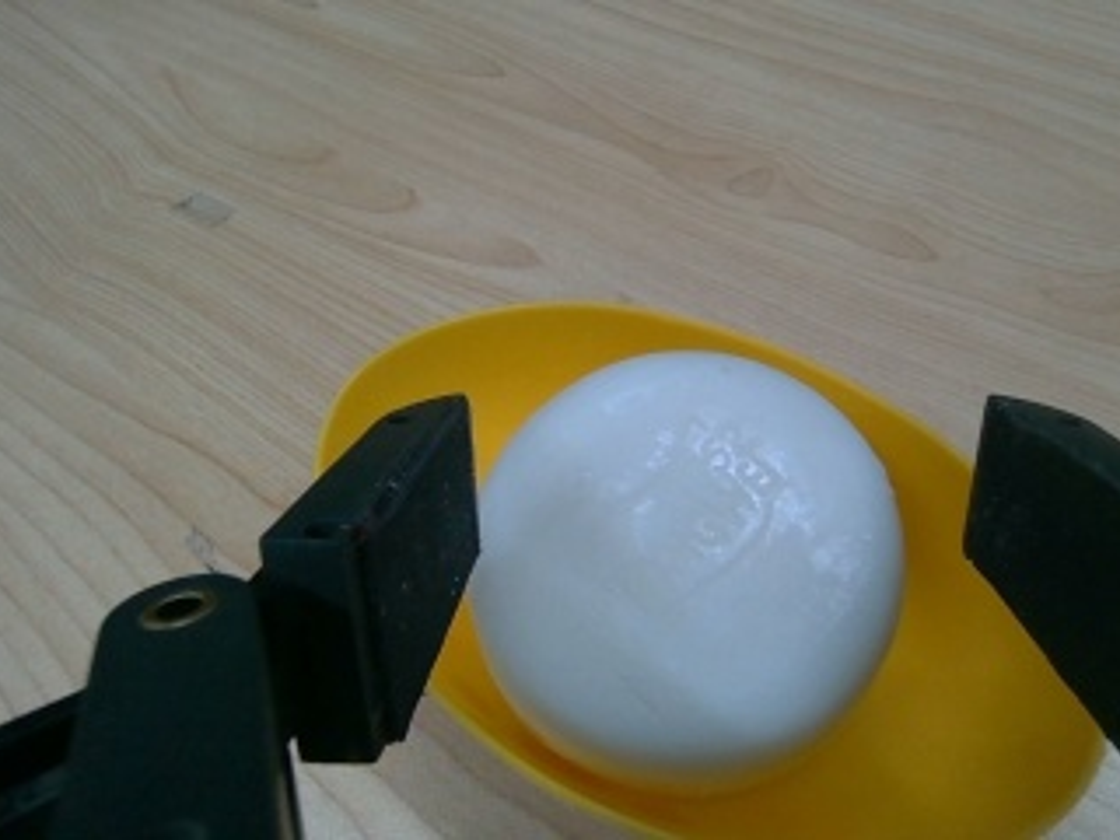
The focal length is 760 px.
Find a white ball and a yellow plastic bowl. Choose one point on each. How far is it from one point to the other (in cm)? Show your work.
White ball: at (691, 579), depth ~ 10.5 cm
Yellow plastic bowl: at (957, 757), depth ~ 10.7 cm
Gap in the image plane ~ 4.6 cm
Depth gap = 10.7 - 10.5 = 0.2 cm
Total distance = sqrt(gap in the image plane**2 + depth gap**2) = sqrt(4.6**2 + 0.2**2) = 4.6 cm
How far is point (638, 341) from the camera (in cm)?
13.9
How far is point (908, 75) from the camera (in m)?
0.248
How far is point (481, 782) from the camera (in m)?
0.151
